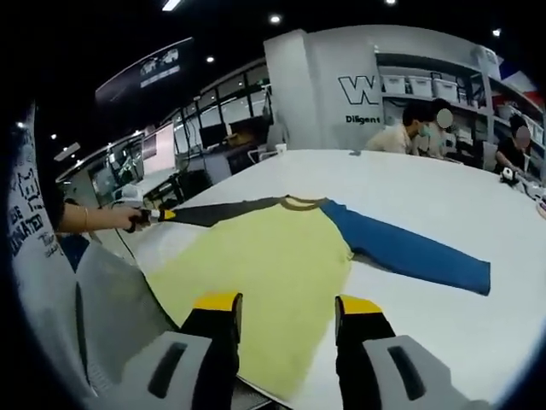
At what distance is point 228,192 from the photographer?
0.700 m

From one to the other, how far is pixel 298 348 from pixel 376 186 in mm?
527

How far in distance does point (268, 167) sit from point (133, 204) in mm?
685

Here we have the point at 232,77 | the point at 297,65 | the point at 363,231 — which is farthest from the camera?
the point at 232,77

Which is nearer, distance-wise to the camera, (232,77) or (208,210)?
(208,210)

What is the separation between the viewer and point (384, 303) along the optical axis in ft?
0.671

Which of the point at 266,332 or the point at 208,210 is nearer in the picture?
the point at 266,332

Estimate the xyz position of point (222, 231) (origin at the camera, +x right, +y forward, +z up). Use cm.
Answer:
(-15.4, 44.1, -4.4)

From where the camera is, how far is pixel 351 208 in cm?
44.2

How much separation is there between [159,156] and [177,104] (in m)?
5.449

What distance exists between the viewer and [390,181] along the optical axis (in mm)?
554

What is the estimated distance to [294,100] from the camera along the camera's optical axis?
7.748 ft

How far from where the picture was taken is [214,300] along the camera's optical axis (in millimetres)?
87

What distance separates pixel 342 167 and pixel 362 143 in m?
2.140

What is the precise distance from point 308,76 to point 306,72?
0.262 feet

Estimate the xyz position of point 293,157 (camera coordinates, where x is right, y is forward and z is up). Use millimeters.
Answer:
(68, 1053, 340)

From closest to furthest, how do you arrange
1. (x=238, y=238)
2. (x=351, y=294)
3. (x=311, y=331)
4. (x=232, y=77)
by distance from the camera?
(x=311, y=331) → (x=351, y=294) → (x=238, y=238) → (x=232, y=77)

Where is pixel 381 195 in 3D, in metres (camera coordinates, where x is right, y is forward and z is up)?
(0.296, 0.480, 0.056)

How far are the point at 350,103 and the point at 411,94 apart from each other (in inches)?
41.27

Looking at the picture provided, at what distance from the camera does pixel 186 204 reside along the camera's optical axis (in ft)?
2.231

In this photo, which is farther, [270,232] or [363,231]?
[270,232]

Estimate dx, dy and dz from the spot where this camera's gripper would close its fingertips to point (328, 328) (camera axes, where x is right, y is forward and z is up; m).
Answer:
(0.048, 0.066, -0.093)

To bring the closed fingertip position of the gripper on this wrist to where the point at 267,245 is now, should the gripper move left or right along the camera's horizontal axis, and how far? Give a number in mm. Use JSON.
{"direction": "left", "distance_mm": 43}

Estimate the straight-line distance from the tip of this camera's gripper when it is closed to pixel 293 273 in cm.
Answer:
16.9

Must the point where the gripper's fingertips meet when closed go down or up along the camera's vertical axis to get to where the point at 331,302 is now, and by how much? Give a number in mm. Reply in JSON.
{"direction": "down", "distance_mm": 71}

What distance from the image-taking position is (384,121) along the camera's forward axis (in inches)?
68.37

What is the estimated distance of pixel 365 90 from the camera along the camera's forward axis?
6.547ft
